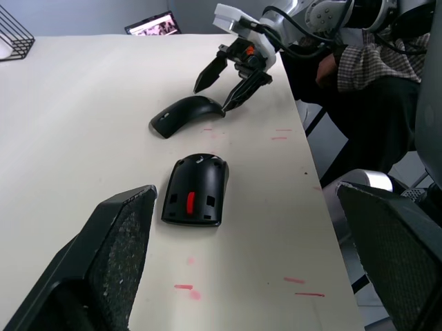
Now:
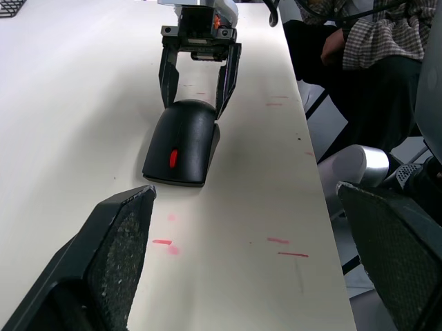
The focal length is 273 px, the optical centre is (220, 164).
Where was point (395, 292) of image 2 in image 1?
on the gripper
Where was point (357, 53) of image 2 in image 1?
[350, 76]
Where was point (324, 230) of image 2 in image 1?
[337, 267]
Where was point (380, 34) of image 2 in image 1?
[369, 57]
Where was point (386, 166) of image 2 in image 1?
[390, 189]
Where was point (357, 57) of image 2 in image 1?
[350, 80]
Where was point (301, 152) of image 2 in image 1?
[309, 187]
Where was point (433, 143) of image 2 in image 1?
[434, 174]
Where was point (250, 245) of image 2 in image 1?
[268, 286]
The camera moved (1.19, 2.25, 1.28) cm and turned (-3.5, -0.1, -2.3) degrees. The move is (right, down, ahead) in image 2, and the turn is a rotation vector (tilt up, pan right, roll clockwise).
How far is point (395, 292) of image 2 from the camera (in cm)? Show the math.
Same point in image 1: it moves with the camera, so can't triangulate
Depth ≈ 7.1 cm
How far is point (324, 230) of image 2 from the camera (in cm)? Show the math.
Same point in image 1: (337, 267)
Lens distortion: small
Corrected for the turn = (337, 267) rotated by (3.5, 0.1, 2.3) degrees = (331, 253)
Disparity in y = 253 - 230 = 23 px
Pixels from centre = 253 - 164 = 89 px
Depth = (focal length · move down - pixels from centre · move ahead) / disparity = (273 · 2.25 - 89 · 1.28) / 23 = (614.25 - 113.92) / 23 = 500.33 / 23 = 21.8 cm
